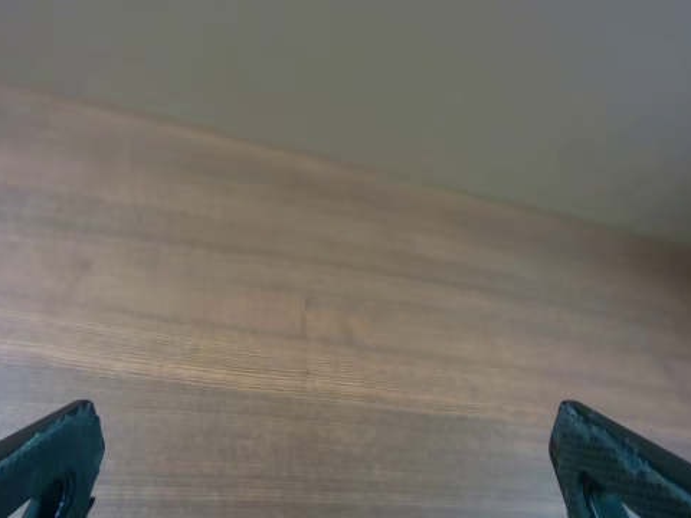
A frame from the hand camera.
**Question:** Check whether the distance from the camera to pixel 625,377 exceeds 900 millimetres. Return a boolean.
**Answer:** false

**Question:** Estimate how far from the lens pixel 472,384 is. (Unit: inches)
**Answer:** 14.3 inches

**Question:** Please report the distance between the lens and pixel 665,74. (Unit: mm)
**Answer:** 590 millimetres

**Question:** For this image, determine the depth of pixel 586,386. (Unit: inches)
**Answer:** 16.0 inches

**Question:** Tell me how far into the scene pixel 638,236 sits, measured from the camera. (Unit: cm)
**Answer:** 76.0 centimetres

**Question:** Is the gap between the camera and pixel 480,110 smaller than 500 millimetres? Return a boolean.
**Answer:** false

